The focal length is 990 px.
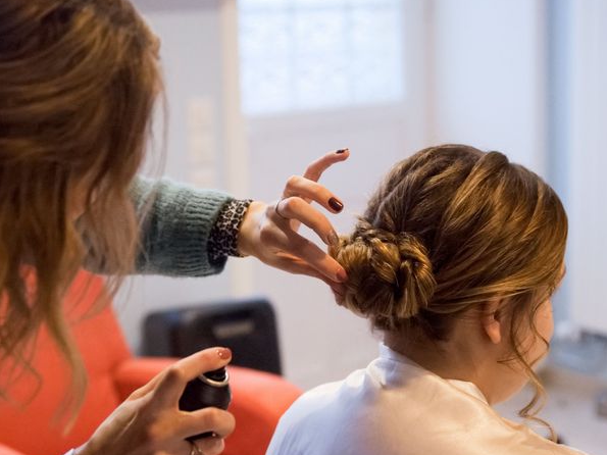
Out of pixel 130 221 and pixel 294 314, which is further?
pixel 294 314

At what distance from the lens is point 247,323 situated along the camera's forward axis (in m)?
2.83

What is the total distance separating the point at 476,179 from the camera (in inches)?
48.4

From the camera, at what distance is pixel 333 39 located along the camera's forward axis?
354 centimetres

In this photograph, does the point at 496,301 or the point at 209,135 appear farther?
the point at 209,135

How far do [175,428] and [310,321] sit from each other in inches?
101

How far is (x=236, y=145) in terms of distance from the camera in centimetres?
295

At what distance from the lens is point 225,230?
150cm

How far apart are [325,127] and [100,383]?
5.01 feet

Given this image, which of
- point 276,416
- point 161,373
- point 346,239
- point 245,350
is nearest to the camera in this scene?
point 161,373

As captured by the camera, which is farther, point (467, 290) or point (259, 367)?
point (259, 367)

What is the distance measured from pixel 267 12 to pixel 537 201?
2.27 meters

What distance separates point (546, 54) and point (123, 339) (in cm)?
191

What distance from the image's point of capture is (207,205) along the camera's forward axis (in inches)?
59.8

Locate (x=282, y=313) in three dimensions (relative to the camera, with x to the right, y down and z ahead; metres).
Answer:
(-0.08, 0.31, 3.53)

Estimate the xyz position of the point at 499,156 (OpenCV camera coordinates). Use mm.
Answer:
(252, -91, 1275)

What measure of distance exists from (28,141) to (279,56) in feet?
8.35

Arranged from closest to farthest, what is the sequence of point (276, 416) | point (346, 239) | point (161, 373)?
point (161, 373)
point (346, 239)
point (276, 416)

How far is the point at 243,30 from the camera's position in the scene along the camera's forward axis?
333cm

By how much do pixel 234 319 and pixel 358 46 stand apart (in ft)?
4.17

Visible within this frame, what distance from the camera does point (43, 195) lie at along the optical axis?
3.13 ft

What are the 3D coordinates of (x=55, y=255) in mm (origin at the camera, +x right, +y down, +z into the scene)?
(-241, 27, 969)

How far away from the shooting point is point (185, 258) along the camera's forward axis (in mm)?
1524
